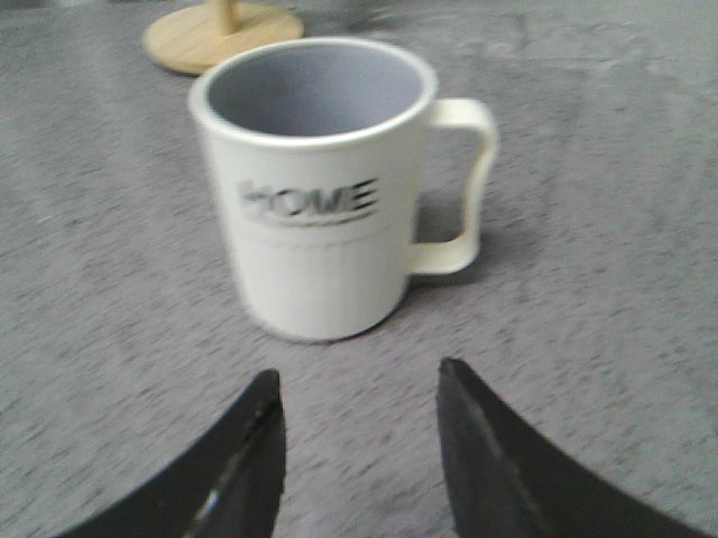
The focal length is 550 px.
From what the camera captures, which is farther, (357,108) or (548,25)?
(548,25)

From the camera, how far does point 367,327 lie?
23.6 cm

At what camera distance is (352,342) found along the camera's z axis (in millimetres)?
232

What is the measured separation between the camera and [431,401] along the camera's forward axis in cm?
21.0

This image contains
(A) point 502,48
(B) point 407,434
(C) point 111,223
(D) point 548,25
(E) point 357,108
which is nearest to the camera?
(B) point 407,434

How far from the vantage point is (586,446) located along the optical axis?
0.195 metres

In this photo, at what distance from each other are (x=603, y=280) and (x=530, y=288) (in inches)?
1.36

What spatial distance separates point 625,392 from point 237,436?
0.580 ft

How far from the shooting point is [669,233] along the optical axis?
28.1 cm

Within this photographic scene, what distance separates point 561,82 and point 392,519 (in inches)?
13.65

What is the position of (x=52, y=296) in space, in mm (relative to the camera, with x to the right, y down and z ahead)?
(-139, 18, 254)

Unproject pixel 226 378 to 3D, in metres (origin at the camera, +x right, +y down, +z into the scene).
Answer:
(-0.051, 0.048, 0.219)

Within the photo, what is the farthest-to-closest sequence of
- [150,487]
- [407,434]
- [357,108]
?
[357,108], [407,434], [150,487]

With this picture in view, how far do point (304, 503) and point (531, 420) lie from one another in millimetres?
86

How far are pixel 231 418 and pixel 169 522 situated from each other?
0.089 ft

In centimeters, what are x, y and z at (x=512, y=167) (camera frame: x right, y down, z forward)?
(9.3, -5.3, 32.9)

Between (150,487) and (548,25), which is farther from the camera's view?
(548,25)

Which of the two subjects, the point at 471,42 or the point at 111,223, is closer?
the point at 111,223

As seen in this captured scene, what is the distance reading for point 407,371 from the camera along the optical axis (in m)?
0.220

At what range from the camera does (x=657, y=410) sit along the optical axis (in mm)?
205

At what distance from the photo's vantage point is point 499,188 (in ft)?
1.028

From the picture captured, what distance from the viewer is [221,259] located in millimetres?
272

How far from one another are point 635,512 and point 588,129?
340mm
